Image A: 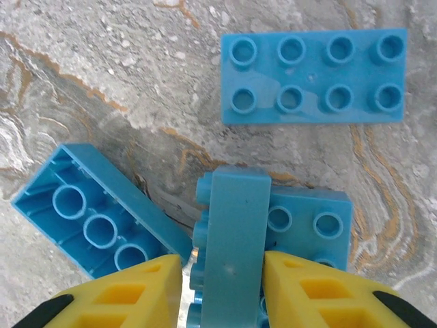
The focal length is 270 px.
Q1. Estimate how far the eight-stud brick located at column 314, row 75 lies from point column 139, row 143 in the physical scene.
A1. 7.6 centimeters

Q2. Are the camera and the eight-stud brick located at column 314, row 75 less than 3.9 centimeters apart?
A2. no

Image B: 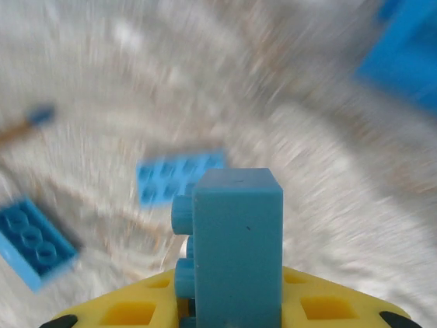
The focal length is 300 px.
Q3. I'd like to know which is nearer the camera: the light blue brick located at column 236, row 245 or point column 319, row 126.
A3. the light blue brick located at column 236, row 245

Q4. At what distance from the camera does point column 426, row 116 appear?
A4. 22.2 centimeters

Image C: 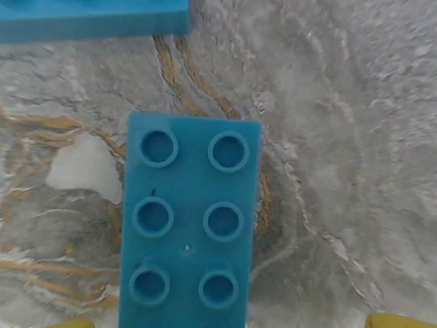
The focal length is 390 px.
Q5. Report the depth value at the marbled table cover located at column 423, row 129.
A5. 11.3 centimeters

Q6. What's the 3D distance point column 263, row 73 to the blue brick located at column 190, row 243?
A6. 5.3 centimeters

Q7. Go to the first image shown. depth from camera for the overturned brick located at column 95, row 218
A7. 10.0 centimeters

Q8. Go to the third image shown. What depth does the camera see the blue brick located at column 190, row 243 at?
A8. 8.9 centimeters

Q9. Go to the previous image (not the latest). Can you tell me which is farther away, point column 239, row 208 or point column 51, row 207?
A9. point column 51, row 207

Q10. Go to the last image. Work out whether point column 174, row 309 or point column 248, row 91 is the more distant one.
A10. point column 248, row 91

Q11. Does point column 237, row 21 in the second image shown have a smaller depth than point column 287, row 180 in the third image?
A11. no

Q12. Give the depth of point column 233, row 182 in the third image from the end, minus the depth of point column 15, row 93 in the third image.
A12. -2.4 centimeters

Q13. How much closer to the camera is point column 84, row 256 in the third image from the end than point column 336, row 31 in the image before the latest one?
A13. 13.3 centimeters

